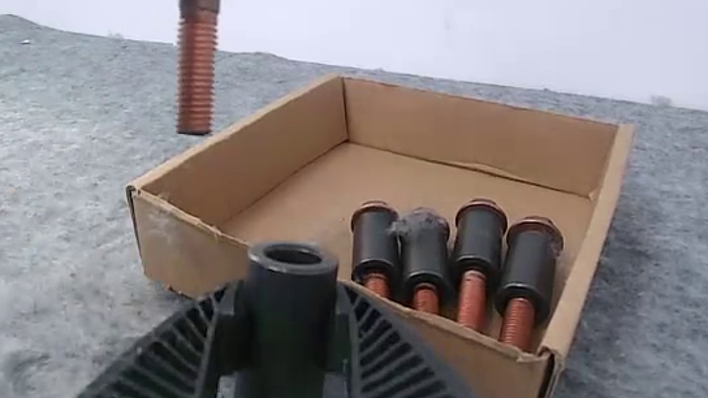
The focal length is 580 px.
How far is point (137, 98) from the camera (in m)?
0.412
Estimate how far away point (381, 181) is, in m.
0.289
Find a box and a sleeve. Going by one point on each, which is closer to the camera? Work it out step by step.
Box: pixel (219, 156), depth ≈ 24.2 cm
Sleeve: pixel (284, 358), depth ≈ 11.1 cm
Compare the depths: 11.1 < 24.2
Closer: sleeve
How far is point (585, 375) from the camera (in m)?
0.181
